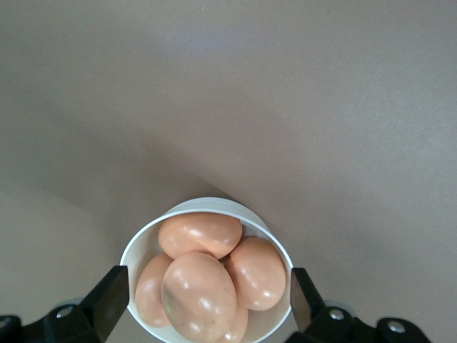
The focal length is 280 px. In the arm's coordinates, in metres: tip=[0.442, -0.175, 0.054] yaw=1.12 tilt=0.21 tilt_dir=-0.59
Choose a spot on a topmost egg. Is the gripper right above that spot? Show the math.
Topmost egg: at (198, 294)
Where the gripper would land: (211, 273)
Offset right in the image: about -0.007 m
Offset up in the image: about -0.008 m
Image right, in the arm's axes = (cos(yaw), sin(yaw)) = (cos(1.12), sin(1.12)) = (0.436, 0.900)
Image up, in the arm's axes = (-sin(yaw), cos(yaw)) = (-0.900, 0.436)
Move = offset right * image right + offset up * image up = -0.007 * (0.436, 0.900) + (-0.008) * (-0.900, 0.436) = (0.004, -0.010) m
Goal = tip + move = (0.442, -0.175) + (0.004, -0.010) = (0.446, -0.185) m
Length of the move = sqrt(0.004^2 + (-0.010)^2) = 0.011 m
Lined up (within 0.02 m)? 0.011 < 0.02, so yes
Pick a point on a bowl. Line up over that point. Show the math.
Bowl: at (215, 209)
Where the gripper would land: (211, 273)
Offset right in the image: about 0.001 m
Offset up in the image: about 0.030 m
Image right, in the arm's axes = (cos(yaw), sin(yaw)) = (cos(1.12), sin(1.12)) = (0.436, 0.900)
Image up, in the arm's axes = (-sin(yaw), cos(yaw)) = (-0.900, 0.436)
Move = offset right * image right + offset up * image up = 0.001 * (0.436, 0.900) + 0.030 * (-0.900, 0.436) = (-0.027, 0.014) m
Goal = tip + move = (0.442, -0.175) + (-0.027, 0.014) = (0.415, -0.161) m
Length of the move = sqrt((-0.027)^2 + 0.014^2) = 0.030 m
Lined up already (within 0.02 m)? 0.030 >= 0.02, so no
